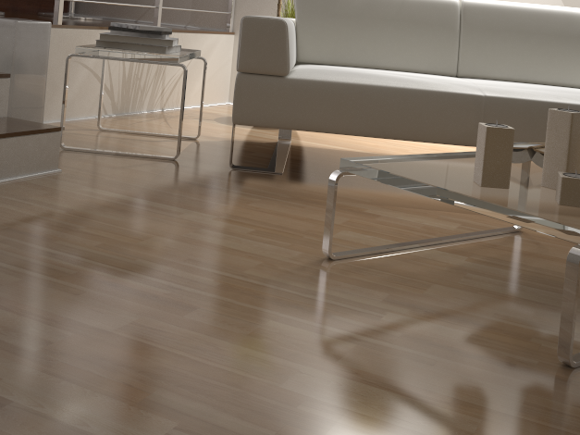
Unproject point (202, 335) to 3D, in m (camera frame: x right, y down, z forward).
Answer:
(-0.16, 0.21, 1.56)

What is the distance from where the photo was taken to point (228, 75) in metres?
5.02

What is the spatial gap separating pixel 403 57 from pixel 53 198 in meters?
1.64

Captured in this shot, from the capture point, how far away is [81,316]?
1.59 m

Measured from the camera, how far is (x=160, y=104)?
4452mm

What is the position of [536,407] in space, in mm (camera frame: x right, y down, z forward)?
(399, 298, 1402)

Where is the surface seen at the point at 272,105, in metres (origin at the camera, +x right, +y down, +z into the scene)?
(-0.06, -0.39, 2.86)

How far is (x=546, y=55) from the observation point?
337cm

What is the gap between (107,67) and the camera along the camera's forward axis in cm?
399

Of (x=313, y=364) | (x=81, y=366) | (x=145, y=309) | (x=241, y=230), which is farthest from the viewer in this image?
(x=241, y=230)

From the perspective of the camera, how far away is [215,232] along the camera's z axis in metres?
2.22

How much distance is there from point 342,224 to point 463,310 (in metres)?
0.67

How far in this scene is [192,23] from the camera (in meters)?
5.10

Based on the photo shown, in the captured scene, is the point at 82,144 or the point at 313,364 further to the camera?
the point at 82,144

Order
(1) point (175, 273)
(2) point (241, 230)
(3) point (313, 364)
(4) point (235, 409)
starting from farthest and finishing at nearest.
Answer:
(2) point (241, 230), (1) point (175, 273), (3) point (313, 364), (4) point (235, 409)

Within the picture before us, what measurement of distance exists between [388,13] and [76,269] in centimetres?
203

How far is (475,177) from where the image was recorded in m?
1.87

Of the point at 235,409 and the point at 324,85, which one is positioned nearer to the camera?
the point at 235,409

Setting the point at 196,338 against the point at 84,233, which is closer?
the point at 196,338

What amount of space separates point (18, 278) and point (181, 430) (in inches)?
27.1

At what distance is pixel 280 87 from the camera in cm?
284

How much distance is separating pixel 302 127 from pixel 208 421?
172cm

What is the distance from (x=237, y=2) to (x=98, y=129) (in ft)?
5.38
